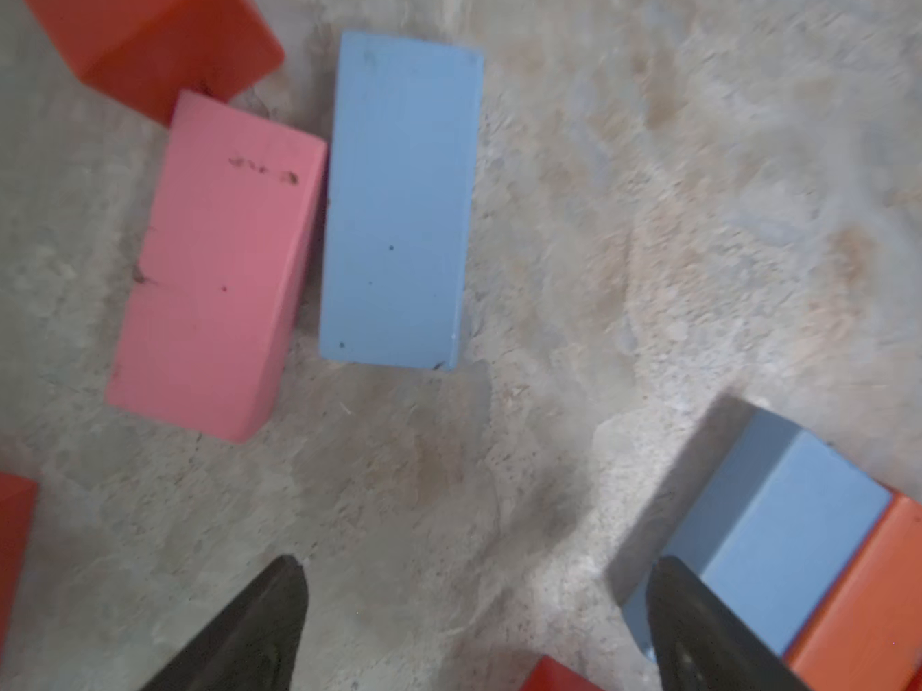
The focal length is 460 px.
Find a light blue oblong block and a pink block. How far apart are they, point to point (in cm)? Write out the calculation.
Light blue oblong block: at (409, 83), depth ≈ 8.7 cm
Pink block: at (221, 267), depth ≈ 8.9 cm
Offset across the image ≈ 4.9 cm
Depth offset = 8.9 - 8.7 = 0.2 cm
Total distance = √(offset across the image² + depth offset²) = √(4.9² + 0.2²) = 4.9 cm
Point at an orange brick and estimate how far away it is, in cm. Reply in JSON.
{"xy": [861, 646], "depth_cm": 10.5}
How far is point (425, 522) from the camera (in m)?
0.109
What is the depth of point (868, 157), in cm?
11.0
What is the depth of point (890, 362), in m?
0.115
